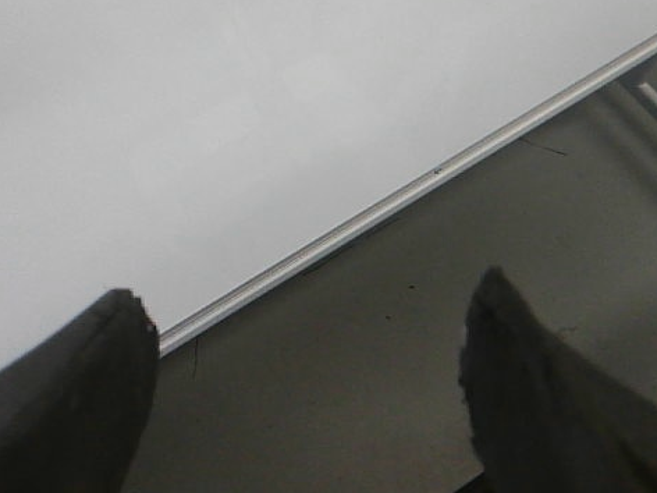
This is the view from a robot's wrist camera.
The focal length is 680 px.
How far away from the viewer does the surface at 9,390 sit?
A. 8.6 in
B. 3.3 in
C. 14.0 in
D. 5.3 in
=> B.
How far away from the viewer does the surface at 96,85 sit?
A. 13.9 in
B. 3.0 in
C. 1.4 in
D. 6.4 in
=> A.
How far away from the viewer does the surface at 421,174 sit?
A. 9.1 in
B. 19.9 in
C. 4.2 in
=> B.
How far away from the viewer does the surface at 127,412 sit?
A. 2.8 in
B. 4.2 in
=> B.
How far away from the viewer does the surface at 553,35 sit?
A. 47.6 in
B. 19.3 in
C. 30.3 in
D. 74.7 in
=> B.
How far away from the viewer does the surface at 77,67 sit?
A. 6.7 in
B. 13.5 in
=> B.
